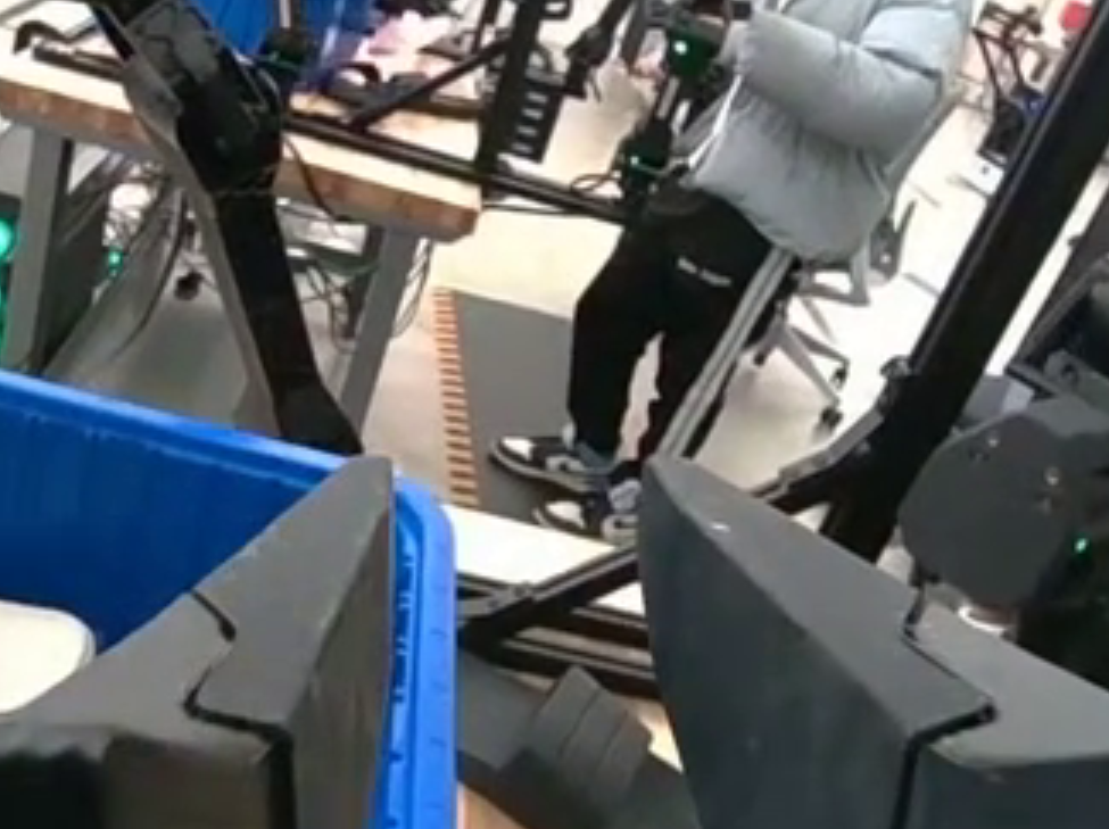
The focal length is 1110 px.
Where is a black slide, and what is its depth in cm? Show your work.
Position in the image: (561, 762)
Opposite edges: (523, 827), (616, 700)
Size in the image = sqrt((616 - 523)^2 + (827 - 700)^2) = 157 px
Real size ≈ 9.4 cm
Distance from the camera = focal length * real size / size in the image = 1110 * 9.4 / 157 = 66.5 cm
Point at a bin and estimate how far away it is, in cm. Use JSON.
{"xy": [63, 499], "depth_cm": 58.1}
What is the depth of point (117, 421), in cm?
57.2
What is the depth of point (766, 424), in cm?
333.5
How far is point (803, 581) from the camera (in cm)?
7.7
